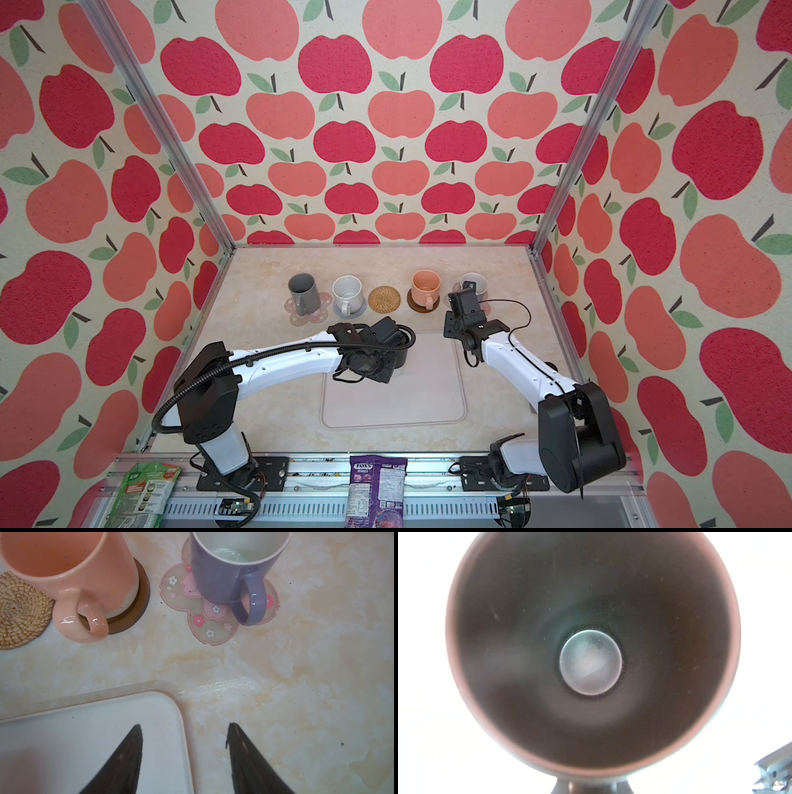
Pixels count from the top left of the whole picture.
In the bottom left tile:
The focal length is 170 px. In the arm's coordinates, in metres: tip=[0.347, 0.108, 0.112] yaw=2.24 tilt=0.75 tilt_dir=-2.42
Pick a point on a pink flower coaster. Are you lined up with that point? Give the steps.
Pink flower coaster: at (202, 621)
Spot straight below the gripper: (188, 714)
Error right in the picture: about 0.018 m
Error up in the picture: about 0.104 m
Picture right, in the arm's axes = (cos(yaw), sin(yaw)) = (cos(2.24), sin(2.24)) = (-0.620, 0.784)
Picture up, in the arm's axes = (-sin(yaw), cos(yaw)) = (-0.784, -0.620)
Move = error right * picture right + error up * picture up = 0.018 * (-0.620, 0.784) + 0.104 * (-0.784, -0.620) = (-0.093, -0.050) m
Goal = tip + move = (0.347, 0.108) + (-0.093, -0.050) = (0.254, 0.058) m
Distance to move = sqrt((-0.093)^2 + (-0.050)^2) = 0.106 m
Lined up (within 0.02 m)? 0.106 >= 0.02, so no
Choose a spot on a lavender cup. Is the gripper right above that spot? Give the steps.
Lavender cup: at (214, 573)
Spot straight below the gripper: (188, 714)
Error right in the picture: about 0.026 m
Error up in the picture: about 0.118 m
Picture right, in the arm's axes = (cos(yaw), sin(yaw)) = (cos(2.24), sin(2.24)) = (-0.620, 0.784)
Picture up, in the arm's axes = (-sin(yaw), cos(yaw)) = (-0.784, -0.620)
Move = error right * picture right + error up * picture up = 0.026 * (-0.620, 0.784) + 0.118 * (-0.784, -0.620) = (-0.109, -0.053) m
Goal = tip + move = (0.347, 0.108) + (-0.109, -0.053) = (0.238, 0.055) m
Distance to move = sqrt((-0.109)^2 + (-0.053)^2) = 0.121 m
Lined up (within 0.02 m)? 0.121 >= 0.02, so no
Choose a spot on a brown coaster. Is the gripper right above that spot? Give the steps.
Brown coaster: at (141, 603)
Spot straight below the gripper: (188, 714)
Error right in the picture: about -0.059 m
Error up in the picture: about 0.123 m
Picture right, in the arm's axes = (cos(yaw), sin(yaw)) = (cos(2.24), sin(2.24)) = (-0.620, 0.784)
Picture up, in the arm's axes = (-sin(yaw), cos(yaw)) = (-0.784, -0.620)
Move = error right * picture right + error up * picture up = -0.059 * (-0.620, 0.784) + 0.123 * (-0.784, -0.620) = (-0.060, -0.123) m
Goal = tip + move = (0.347, 0.108) + (-0.060, -0.123) = (0.287, -0.015) m
Distance to move = sqrt((-0.060)^2 + (-0.123)^2) = 0.137 m
Lined up (within 0.02 m)? 0.137 >= 0.02, so no
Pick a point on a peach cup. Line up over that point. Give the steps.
Peach cup: at (67, 547)
Spot straight below the gripper: (188, 714)
Error right in the picture: about -0.131 m
Error up in the picture: about 0.165 m
Picture right, in the arm's axes = (cos(yaw), sin(yaw)) = (cos(2.24), sin(2.24)) = (-0.620, 0.784)
Picture up, in the arm's axes = (-sin(yaw), cos(yaw)) = (-0.784, -0.620)
Move = error right * picture right + error up * picture up = -0.131 * (-0.620, 0.784) + 0.165 * (-0.784, -0.620) = (-0.048, -0.205) m
Goal = tip + move = (0.347, 0.108) + (-0.048, -0.205) = (0.299, -0.097) m
Distance to move = sqrt((-0.048)^2 + (-0.205)^2) = 0.211 m
Lined up already (within 0.02 m)? 0.211 >= 0.02, so no
